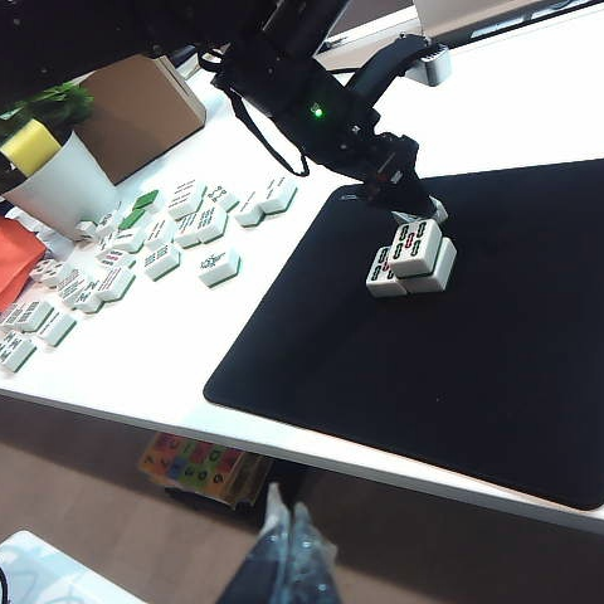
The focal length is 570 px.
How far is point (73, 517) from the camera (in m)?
1.696
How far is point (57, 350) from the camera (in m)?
0.775
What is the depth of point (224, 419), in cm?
51.0
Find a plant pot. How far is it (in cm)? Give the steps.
Location: (68, 191)
Edges: (37, 220), (98, 167)
Size in the image = sqrt((98 - 37)^2 + (220 - 167)^2) = 81 px
Physical size ≈ 13.4 cm
Distance from the camera = focal length * physical size / size in the image = 570 * 13.4 / 81 = 94.3 cm
